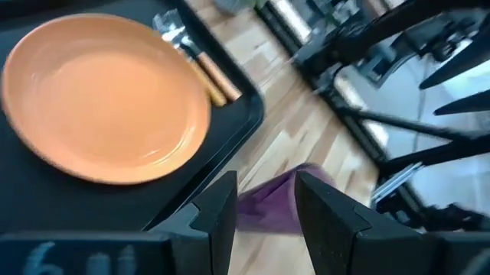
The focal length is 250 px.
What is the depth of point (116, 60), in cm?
37.5
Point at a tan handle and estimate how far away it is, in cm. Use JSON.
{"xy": [232, 92], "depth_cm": 47.9}
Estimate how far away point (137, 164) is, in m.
0.335
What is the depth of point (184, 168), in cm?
38.5
